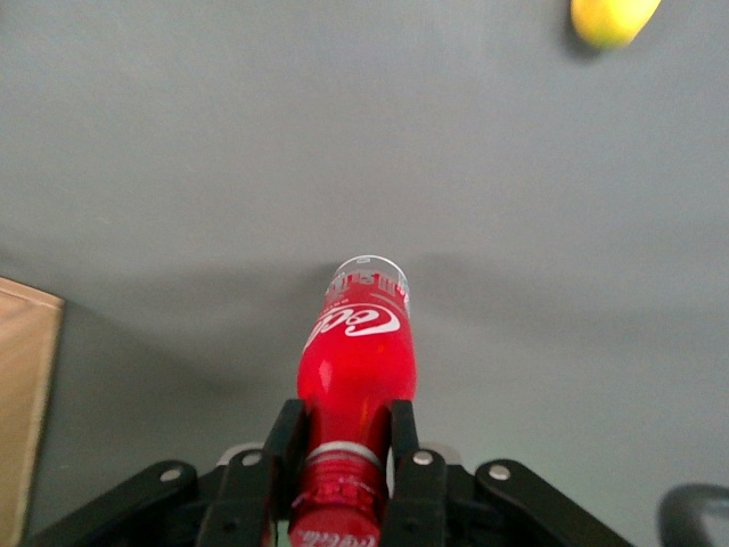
### Which is closest to the camera between the surface at <193, 288> and the coke bottle at pixel <354, 365>?
The coke bottle at pixel <354, 365>.

### Depth of the surface at <31, 358> from the viewer in centimetres? A rough figure will do.
35cm.

### hey which is further back, the surface at <257, 108> or the surface at <172, 452>
The surface at <172, 452>.

### What depth would a depth sensor at the camera report for the surface at <504, 503> in centimetres? A rough figure will do.
9cm.

### Let me know the depth of the surface at <467, 255>. Report lengths in centimetres. A rough figure will do.
36cm.

### Is distance camera to the surface at <655, 377> smaller than 62cm?
Yes.

### What distance separates the surface at <193, 288> from the coke bottle at pixel <354, 365> in centimetres? A rough figure will do.
26cm.

### Report the point-to-point distance between the surface at <655, 377> and the surface at <172, 452>. Report lengths in centimetres. A rough figure will do.
47cm.

